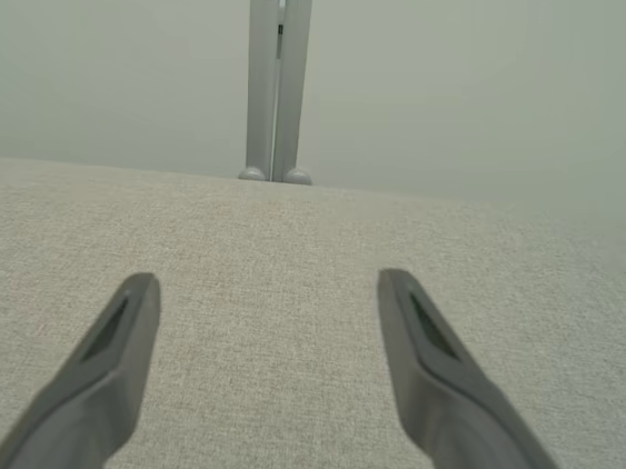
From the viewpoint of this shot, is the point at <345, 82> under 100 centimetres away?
yep

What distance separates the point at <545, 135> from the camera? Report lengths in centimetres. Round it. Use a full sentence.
The point at <545, 135> lies at roughly 77 centimetres from the camera.

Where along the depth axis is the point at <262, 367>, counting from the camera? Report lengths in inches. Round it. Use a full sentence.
The distance between the lens and the point at <262, 367> is 10 inches.

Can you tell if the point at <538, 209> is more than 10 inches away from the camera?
yep

